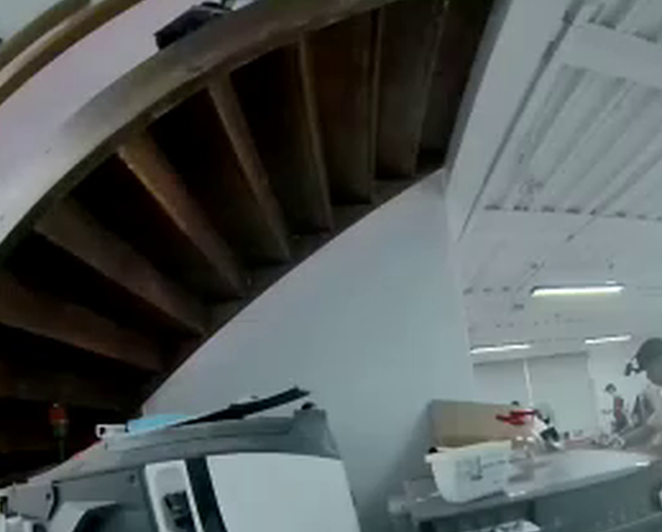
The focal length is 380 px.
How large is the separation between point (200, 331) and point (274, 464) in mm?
1361

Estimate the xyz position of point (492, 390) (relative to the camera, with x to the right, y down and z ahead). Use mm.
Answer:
(1676, 1282, 3814)

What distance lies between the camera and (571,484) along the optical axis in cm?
49.2

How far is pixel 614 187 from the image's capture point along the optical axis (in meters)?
2.423

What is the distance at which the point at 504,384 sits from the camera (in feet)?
12.532

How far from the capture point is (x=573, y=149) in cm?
216.5

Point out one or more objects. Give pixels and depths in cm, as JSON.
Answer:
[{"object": "drawer", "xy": [481, 525], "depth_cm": 48.0}]

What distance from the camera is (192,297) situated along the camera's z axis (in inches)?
74.53

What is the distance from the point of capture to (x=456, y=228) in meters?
2.662

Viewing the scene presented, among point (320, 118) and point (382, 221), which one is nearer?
point (320, 118)

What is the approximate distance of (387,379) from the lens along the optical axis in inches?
76.11

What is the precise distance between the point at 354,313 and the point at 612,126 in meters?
1.798

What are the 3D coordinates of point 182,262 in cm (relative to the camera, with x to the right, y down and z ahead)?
(-57.3, -3.4, 165.8)

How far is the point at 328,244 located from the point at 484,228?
58.21 inches

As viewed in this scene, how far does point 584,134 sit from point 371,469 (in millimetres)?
2231

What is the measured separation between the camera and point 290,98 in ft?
4.542

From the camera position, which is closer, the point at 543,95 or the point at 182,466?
the point at 182,466
